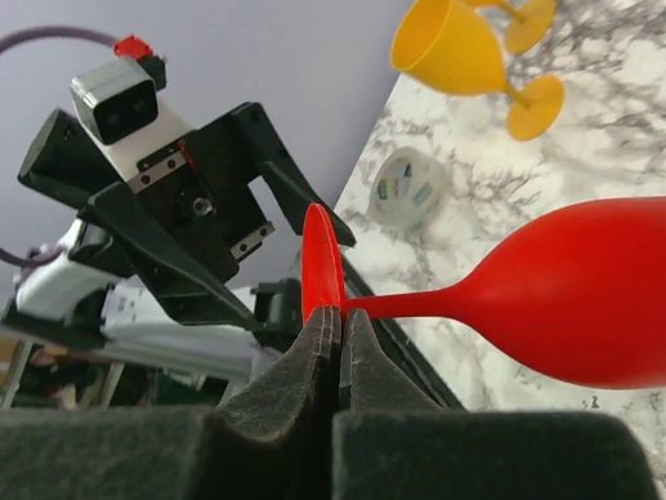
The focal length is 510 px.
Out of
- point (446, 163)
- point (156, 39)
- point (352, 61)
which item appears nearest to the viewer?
point (446, 163)

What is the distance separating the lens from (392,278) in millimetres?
672

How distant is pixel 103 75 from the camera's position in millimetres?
303

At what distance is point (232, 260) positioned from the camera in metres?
0.375

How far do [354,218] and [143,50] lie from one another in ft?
1.736

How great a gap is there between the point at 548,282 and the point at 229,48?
728mm

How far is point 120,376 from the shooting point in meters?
2.687

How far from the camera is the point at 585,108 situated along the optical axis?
1.544ft

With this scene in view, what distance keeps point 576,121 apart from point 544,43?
0.129m

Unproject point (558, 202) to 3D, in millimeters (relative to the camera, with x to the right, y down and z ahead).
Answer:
(214, -45, 465)

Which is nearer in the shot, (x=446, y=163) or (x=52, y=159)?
(x=52, y=159)

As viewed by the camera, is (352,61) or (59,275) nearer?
(59,275)

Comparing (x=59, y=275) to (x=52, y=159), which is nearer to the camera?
(x=52, y=159)

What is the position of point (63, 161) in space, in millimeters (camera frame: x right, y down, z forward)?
(-189, -62, 365)

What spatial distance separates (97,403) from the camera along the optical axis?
8.608 feet

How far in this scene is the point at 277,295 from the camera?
63.5 centimetres

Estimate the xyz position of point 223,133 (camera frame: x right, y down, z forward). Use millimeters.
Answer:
(-76, -81, 358)

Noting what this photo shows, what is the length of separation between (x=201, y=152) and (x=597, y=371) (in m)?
0.277

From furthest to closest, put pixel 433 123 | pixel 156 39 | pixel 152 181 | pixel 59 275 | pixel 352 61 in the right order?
pixel 352 61
pixel 156 39
pixel 433 123
pixel 59 275
pixel 152 181

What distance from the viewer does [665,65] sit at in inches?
16.06

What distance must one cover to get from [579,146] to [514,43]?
197mm

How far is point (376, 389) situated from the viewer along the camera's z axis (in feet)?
0.271

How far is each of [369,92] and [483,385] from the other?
57.2cm
